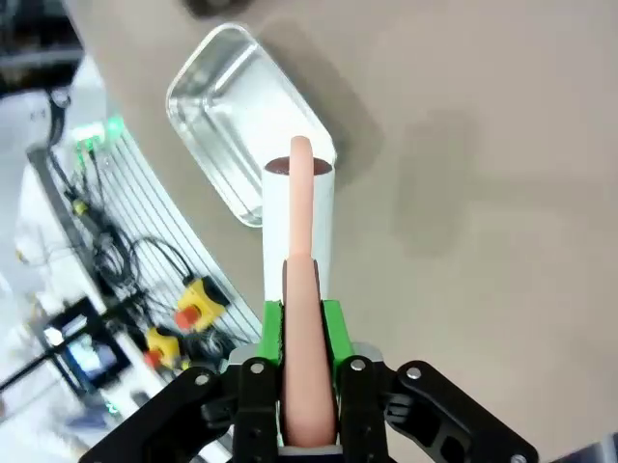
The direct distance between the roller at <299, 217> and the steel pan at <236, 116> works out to 24 cm.
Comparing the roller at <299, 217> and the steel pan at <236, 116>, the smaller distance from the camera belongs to the roller.
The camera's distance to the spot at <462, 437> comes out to 8 cm.
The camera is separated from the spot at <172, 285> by 74 cm.
